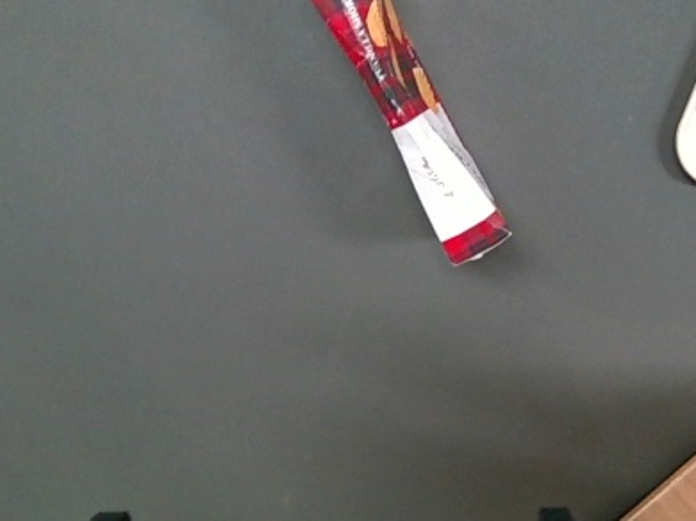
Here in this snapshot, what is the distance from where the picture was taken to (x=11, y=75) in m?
0.516

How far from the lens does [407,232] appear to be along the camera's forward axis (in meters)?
0.523

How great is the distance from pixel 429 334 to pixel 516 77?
202 mm

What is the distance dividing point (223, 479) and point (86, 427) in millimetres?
120

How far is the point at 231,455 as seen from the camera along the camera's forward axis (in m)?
0.572

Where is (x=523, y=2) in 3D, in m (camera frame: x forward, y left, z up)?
(0.482, -0.122, 0.178)

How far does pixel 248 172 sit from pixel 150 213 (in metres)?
0.082

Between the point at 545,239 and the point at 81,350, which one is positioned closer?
the point at 545,239

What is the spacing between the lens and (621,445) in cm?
54.8

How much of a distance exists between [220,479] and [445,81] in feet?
1.202

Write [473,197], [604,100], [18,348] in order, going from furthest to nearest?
[18,348], [604,100], [473,197]

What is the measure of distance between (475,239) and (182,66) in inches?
9.80

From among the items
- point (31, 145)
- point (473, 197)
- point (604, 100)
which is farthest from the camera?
point (31, 145)

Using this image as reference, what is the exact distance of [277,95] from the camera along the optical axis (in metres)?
0.507

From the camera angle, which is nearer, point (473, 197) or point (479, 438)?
point (473, 197)

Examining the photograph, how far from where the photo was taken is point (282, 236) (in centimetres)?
52.9

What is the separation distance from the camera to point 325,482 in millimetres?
572

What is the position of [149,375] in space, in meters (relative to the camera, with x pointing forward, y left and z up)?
(0.561, 0.159, -0.093)

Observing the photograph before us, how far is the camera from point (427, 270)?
1.732 feet

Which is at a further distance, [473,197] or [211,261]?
[211,261]

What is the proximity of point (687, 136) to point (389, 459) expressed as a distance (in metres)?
0.338

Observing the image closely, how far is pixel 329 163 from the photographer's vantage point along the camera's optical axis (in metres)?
0.515

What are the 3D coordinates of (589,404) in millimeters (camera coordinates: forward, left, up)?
(542, -195, -116)
